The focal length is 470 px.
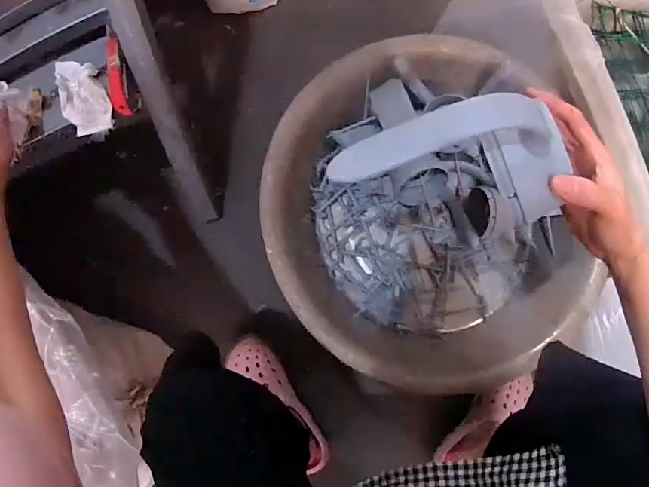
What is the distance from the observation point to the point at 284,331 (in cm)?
81.1

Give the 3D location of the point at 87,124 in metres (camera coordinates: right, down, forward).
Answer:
(-0.286, -0.141, 0.490)

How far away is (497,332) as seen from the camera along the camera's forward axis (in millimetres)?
740

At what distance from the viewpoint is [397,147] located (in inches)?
10.46

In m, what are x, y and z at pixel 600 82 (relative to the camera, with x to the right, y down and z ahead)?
(0.421, -0.258, 0.598)

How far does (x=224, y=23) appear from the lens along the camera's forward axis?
84.7 cm

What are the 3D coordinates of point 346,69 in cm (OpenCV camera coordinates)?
(2.9, -28.1, 71.5)

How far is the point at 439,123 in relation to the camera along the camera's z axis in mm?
257

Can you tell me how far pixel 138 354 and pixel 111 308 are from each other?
169 mm

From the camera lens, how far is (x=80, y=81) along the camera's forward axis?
493 millimetres

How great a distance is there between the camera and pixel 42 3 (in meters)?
0.538

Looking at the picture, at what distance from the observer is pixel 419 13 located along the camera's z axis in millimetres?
888

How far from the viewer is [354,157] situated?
0.912 feet

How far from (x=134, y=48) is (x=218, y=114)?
33.1 centimetres
